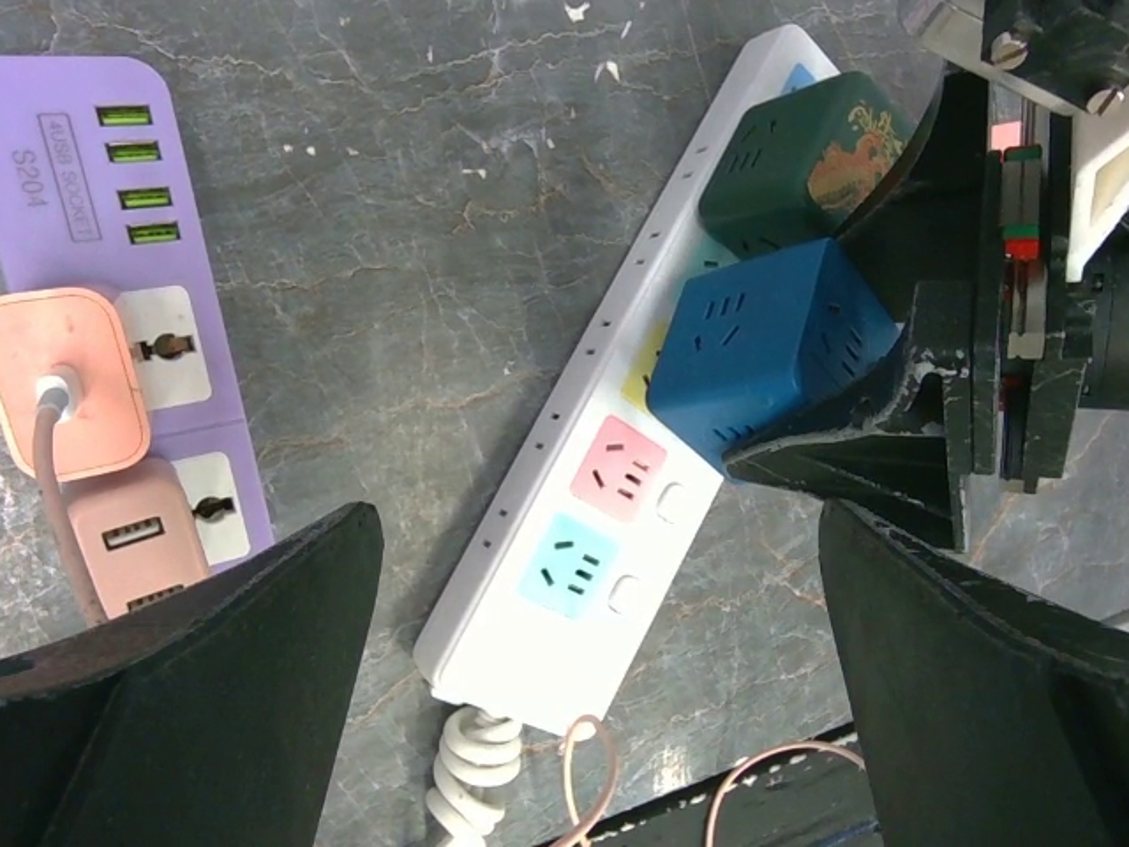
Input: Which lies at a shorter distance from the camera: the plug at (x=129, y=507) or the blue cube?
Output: plug
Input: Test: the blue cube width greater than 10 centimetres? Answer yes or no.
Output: no
